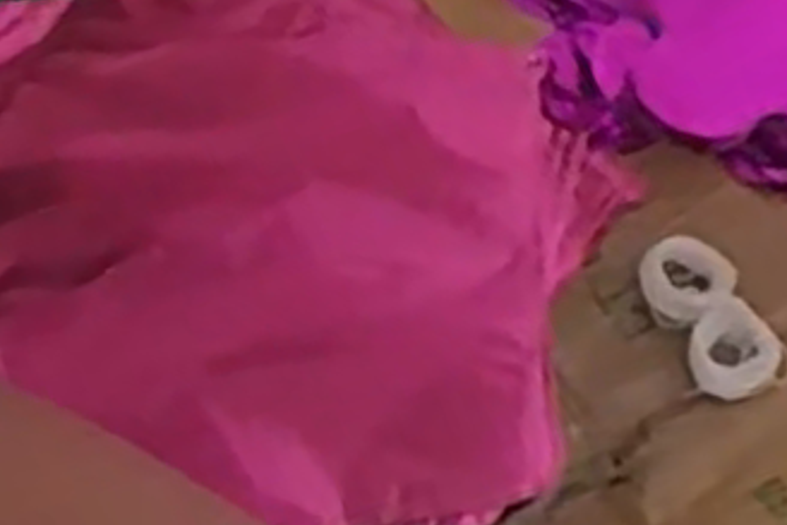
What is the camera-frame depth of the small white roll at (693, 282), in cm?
50.8
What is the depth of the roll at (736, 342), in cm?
49.3
